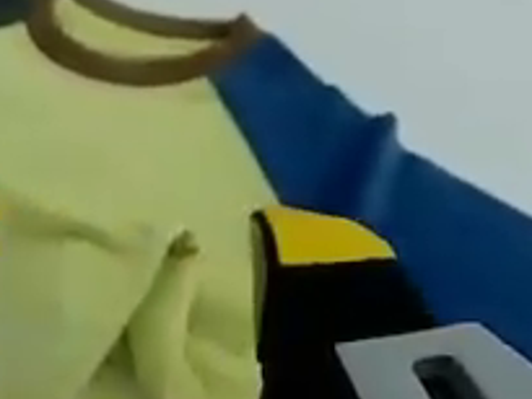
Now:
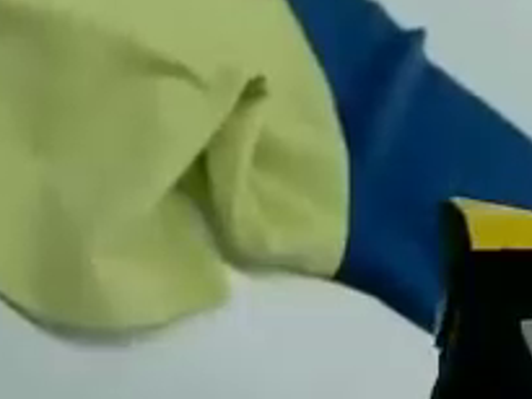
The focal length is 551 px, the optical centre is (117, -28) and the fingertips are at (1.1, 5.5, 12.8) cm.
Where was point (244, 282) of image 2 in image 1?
out of view
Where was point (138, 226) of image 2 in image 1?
out of view
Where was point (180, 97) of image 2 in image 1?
[91, 267]
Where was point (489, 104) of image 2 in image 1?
[487, 192]
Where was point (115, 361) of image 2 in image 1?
out of view
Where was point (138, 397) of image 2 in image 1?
out of view
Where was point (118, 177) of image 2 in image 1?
[29, 370]
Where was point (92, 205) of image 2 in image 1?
out of view
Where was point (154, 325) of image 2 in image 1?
out of view
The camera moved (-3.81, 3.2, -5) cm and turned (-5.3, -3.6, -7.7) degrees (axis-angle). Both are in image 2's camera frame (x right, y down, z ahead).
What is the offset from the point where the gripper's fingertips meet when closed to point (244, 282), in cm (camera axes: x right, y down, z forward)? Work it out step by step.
In image 1: out of view, so can't triangulate
Estimated depth ≈ 18.7 cm
Right of the camera ≈ 5.0 cm
Down from the camera ≈ 12.1 cm
From the fingertips = (right, down, depth) − fingertips = (5.0, 12.1, 18.7) − (1.1, 5.5, 12.8) = (3.9, 6.6, 5.9) cm
Between the fingers? no
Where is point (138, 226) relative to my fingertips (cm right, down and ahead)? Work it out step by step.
In image 1: out of view, so can't triangulate
Estimated depth ≈ 20.5 cm
Right of the camera ≈ 0.9 cm
Down from the camera ≈ 10.3 cm
From the fingertips = (right, down, depth) − fingertips = (0.9, 10.3, 20.5) − (1.1, 5.5, 12.8) = (-0.2, 4.8, 7.7) cm
Between the fingers? no
